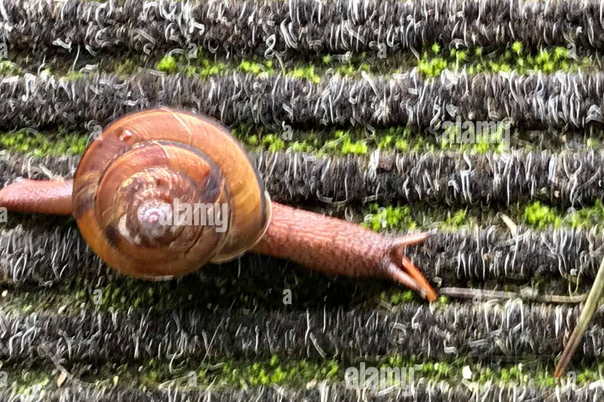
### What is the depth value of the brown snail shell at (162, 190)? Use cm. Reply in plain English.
The range from the camera to the brown snail shell at (162, 190) is 14 cm.

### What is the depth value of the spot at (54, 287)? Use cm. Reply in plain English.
The range from the camera to the spot at (54, 287) is 16 cm.

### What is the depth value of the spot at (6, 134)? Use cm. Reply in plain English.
The range from the camera to the spot at (6, 134) is 16 cm.

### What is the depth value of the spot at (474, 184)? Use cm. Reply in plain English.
The range from the camera to the spot at (474, 184) is 16 cm.

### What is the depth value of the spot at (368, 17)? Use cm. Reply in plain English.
The range from the camera to the spot at (368, 17) is 16 cm.

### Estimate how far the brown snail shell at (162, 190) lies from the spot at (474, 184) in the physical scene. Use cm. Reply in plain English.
The distance separating the spot at (474, 184) and the brown snail shell at (162, 190) is roughly 5 cm.

